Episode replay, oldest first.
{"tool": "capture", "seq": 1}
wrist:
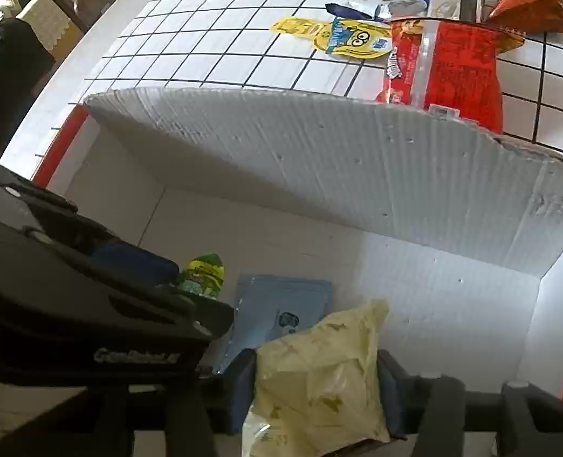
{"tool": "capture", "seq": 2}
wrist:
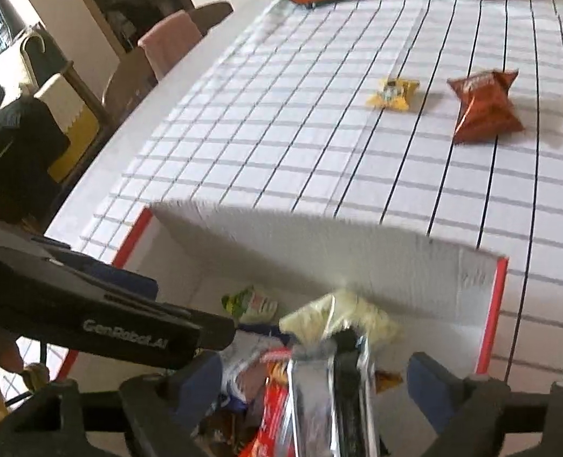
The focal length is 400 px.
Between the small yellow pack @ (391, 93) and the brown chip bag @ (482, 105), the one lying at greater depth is the small yellow pack.
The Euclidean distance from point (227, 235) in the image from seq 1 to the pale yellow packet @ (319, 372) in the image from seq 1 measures 16.2cm.
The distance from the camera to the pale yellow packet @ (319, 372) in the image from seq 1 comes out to 11.9cm.
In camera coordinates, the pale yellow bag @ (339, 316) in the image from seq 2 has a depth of 27.4cm.
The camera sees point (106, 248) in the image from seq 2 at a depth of 48.9cm.
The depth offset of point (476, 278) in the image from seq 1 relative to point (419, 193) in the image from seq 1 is 2.6cm.
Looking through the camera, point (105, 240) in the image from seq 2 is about 50.2cm away.
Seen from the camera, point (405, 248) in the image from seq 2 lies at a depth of 23.7cm.
